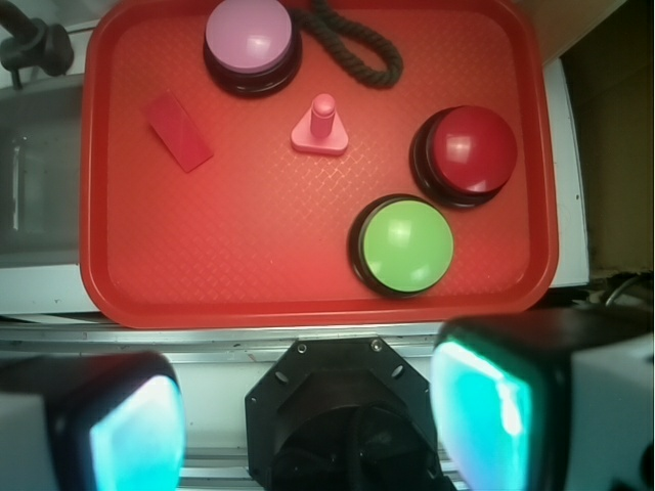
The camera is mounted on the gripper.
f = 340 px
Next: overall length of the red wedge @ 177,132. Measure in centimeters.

6.6 cm

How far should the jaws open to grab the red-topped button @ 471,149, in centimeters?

7.4 cm

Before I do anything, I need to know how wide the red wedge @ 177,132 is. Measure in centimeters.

3.2 cm

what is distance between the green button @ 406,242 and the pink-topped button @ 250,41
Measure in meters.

0.202 m

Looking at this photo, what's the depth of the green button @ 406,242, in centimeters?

26.0 cm

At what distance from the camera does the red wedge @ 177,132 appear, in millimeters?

286 mm

